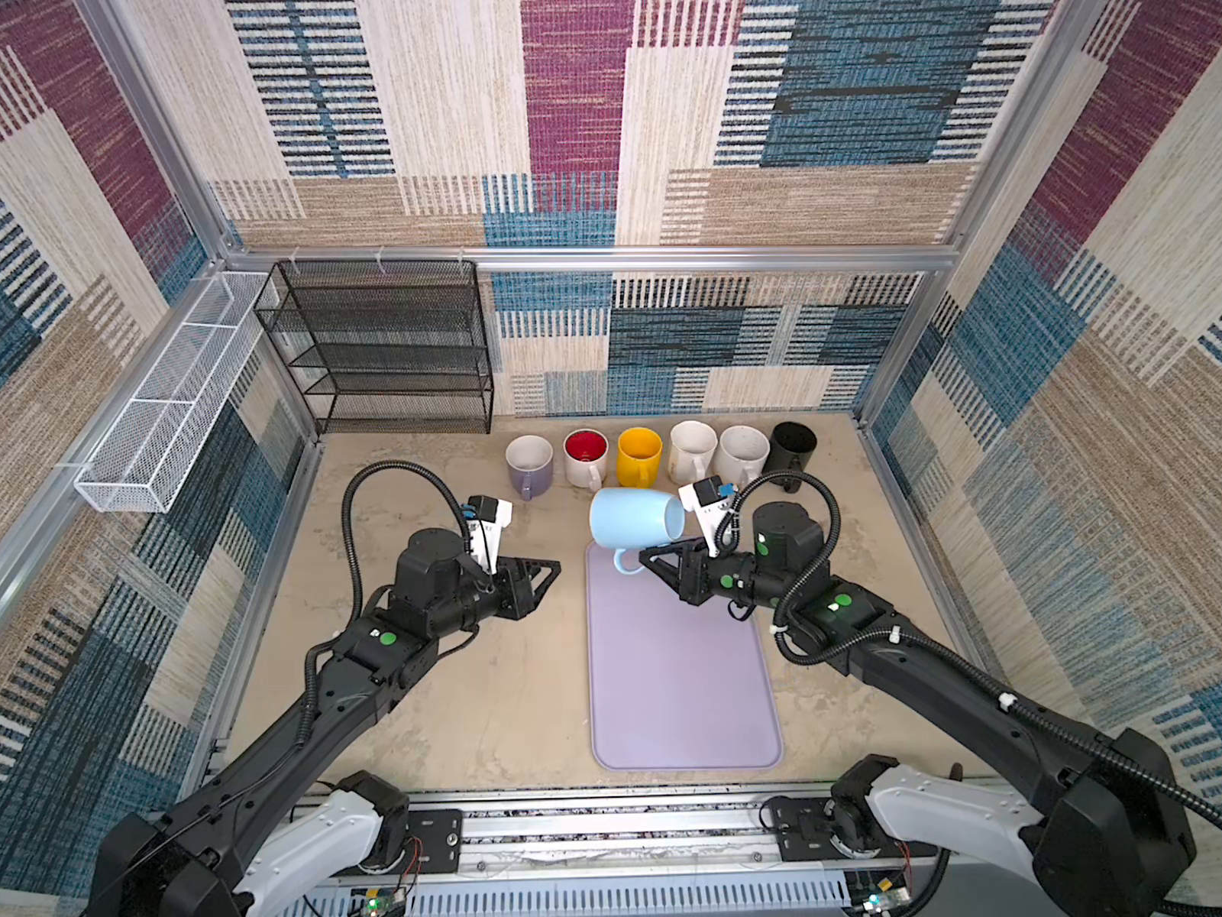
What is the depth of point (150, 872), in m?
0.44
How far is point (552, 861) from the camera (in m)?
0.74
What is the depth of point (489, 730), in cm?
84.2
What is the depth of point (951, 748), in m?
0.50
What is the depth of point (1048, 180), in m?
0.80
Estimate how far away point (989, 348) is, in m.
0.91
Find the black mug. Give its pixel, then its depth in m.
(792, 442), 1.070 m
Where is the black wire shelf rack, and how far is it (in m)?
(373, 347), 1.124 m
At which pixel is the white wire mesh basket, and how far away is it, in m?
(141, 465), 0.713 m
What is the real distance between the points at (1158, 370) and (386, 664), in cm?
88.4
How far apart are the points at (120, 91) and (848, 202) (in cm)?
104.1
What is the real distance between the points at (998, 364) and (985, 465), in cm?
16.0
